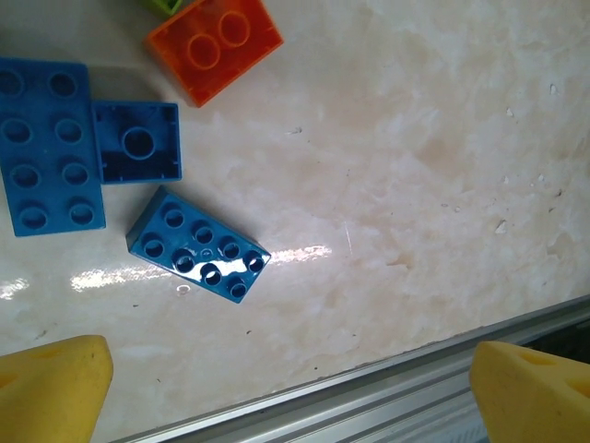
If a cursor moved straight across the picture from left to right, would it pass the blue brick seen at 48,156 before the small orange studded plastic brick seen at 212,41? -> Yes.
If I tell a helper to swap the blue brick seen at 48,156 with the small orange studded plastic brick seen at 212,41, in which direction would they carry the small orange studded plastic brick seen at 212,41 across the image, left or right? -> Left.
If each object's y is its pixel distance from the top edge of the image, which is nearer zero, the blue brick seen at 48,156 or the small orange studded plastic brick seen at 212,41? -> The small orange studded plastic brick.
